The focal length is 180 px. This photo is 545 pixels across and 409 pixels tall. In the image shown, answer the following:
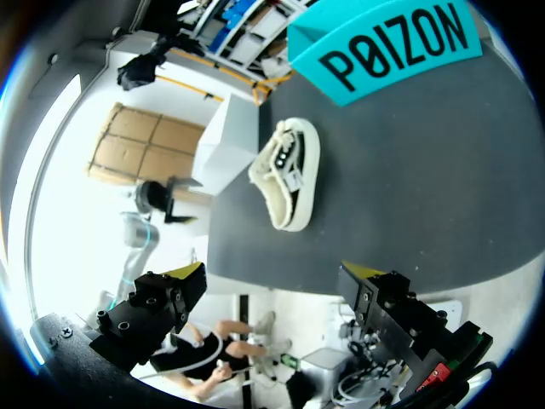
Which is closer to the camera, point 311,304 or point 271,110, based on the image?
point 271,110

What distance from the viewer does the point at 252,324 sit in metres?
1.550

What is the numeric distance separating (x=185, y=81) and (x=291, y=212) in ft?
7.648

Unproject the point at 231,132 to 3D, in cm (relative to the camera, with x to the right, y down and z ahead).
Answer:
(-13.6, -22.3, 54.3)

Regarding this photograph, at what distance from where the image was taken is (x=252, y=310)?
1.607 m

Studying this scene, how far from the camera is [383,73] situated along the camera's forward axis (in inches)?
8.64

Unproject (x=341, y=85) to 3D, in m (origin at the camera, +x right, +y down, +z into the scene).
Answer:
(0.130, -0.223, 0.277)

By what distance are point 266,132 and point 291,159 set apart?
284 millimetres

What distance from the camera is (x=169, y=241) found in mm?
1367

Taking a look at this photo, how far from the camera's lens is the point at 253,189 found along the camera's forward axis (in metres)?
0.556

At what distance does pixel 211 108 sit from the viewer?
1.926m

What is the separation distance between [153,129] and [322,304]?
80.14 inches

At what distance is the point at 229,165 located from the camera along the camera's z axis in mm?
619

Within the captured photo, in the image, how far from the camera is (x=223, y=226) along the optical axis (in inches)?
26.99

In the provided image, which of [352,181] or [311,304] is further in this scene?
[311,304]

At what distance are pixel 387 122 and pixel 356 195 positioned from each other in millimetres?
143

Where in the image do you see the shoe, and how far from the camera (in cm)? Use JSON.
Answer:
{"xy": [289, 174], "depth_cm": 33.0}

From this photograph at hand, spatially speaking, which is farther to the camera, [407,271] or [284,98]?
[284,98]
